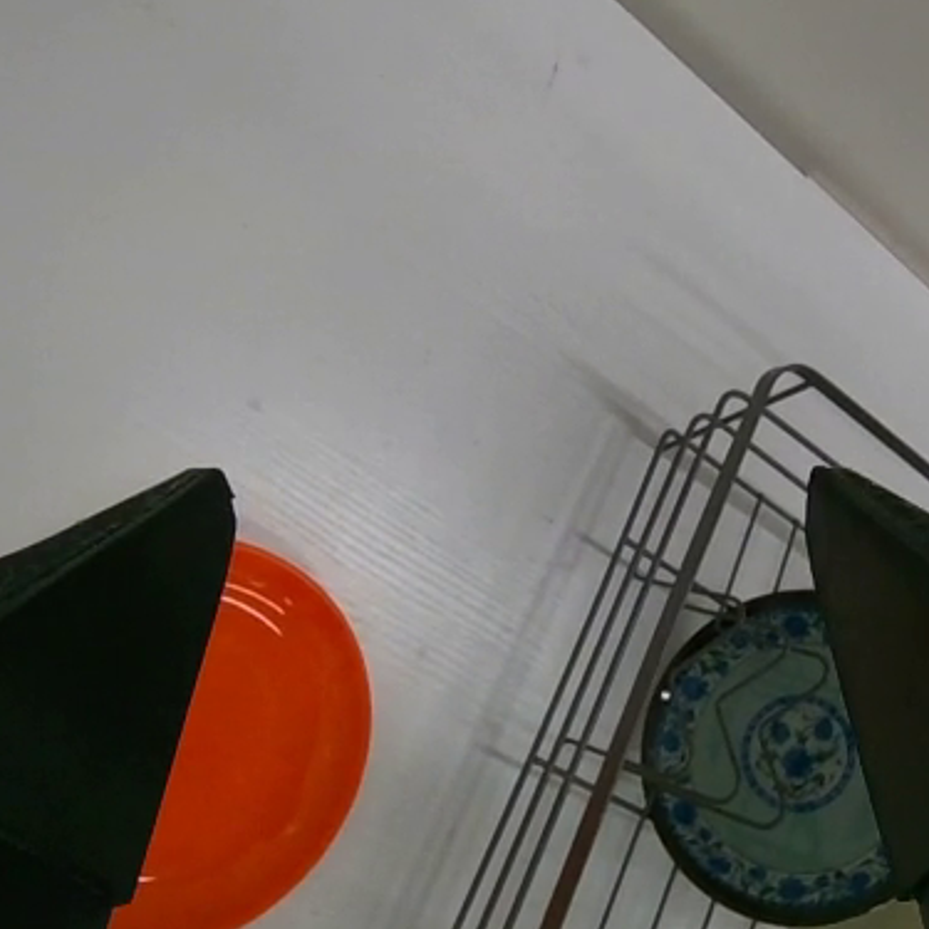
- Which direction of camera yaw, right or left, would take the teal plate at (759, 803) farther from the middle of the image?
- Left
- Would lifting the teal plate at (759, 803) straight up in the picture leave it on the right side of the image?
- Yes
